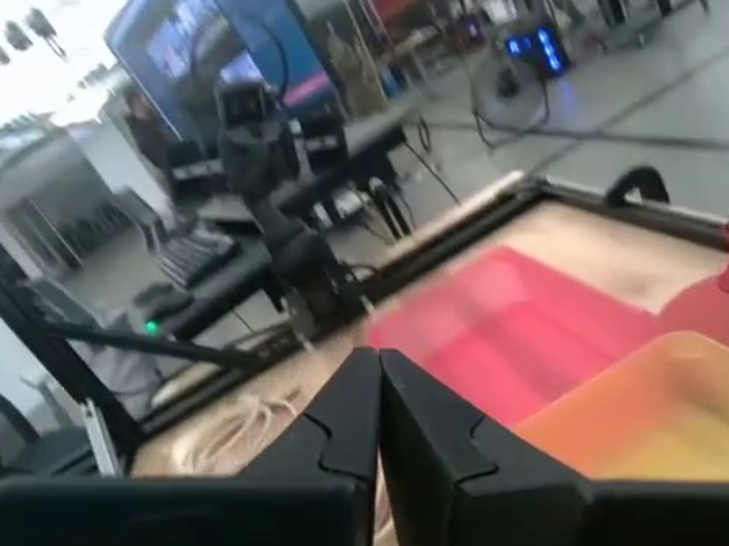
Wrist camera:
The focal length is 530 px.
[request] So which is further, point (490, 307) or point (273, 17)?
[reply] Point (273, 17).
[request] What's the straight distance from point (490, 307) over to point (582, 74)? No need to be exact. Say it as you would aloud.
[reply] Four thousand seven hundred sixty millimetres.
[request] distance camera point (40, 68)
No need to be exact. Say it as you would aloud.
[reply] Four thousand twenty-four millimetres.
